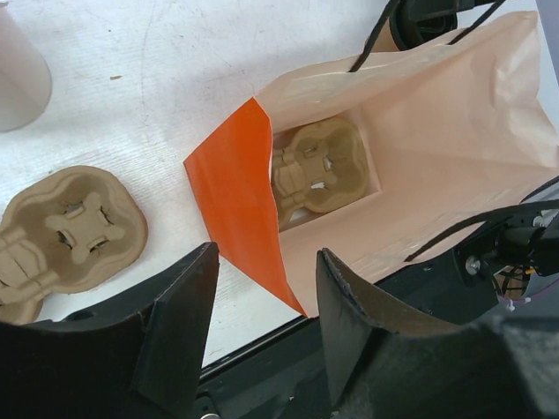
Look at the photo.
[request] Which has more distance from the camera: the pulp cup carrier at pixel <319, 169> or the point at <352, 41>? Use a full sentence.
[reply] Measured from the camera, the farther of the point at <352, 41> and the pulp cup carrier at pixel <319, 169> is the point at <352, 41>.
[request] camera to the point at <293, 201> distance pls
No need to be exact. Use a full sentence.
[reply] The image puts the point at <293, 201> at a depth of 16 in.
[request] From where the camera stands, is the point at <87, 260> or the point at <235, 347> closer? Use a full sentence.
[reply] Of the point at <87, 260> and the point at <235, 347>, the camera is closer to the point at <87, 260>.
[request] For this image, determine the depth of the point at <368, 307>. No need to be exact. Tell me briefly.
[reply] The depth of the point at <368, 307> is 3 in.
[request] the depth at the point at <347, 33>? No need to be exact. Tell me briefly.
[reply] The point at <347, 33> is at a depth of 19 in.
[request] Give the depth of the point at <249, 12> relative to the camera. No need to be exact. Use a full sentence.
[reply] The image puts the point at <249, 12> at a depth of 17 in.
